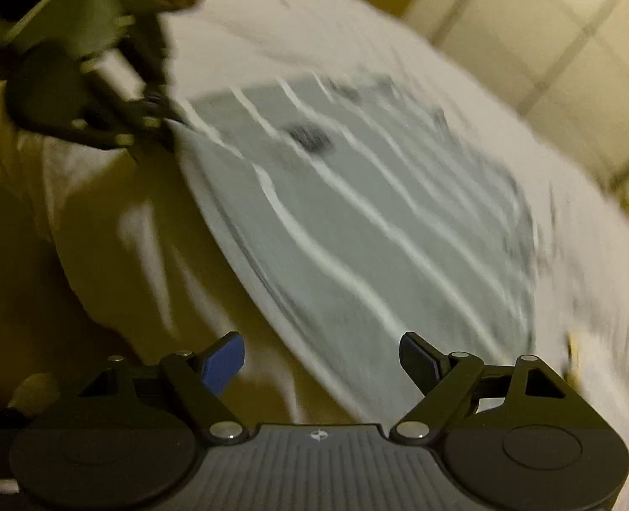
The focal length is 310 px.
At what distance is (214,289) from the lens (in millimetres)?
202

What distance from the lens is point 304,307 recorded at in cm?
20.5

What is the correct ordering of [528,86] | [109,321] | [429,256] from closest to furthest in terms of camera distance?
[109,321], [429,256], [528,86]

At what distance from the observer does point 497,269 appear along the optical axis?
11.34 inches

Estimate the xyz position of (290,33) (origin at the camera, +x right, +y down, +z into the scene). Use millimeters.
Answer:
(-47, -419, 486)

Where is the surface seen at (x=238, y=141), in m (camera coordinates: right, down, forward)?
(-0.067, -0.100, 0.259)

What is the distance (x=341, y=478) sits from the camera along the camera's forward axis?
4.3 cm

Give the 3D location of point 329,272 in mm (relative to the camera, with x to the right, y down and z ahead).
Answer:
(10, 12, 220)

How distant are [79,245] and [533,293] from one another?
1.450ft

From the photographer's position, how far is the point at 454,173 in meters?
0.377

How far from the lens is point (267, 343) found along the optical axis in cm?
20.1

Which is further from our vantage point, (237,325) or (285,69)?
(285,69)

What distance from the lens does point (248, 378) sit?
0.201m

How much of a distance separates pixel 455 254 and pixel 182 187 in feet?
0.794

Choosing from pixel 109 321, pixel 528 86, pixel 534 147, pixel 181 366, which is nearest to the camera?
pixel 181 366

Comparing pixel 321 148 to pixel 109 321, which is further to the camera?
pixel 321 148

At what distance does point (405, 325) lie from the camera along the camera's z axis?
221 mm

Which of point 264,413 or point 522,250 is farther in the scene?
point 522,250

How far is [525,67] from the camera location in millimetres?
1453

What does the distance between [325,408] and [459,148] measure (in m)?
0.424

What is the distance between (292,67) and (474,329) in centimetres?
38.5

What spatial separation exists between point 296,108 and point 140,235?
0.692 ft

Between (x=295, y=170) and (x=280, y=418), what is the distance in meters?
0.198
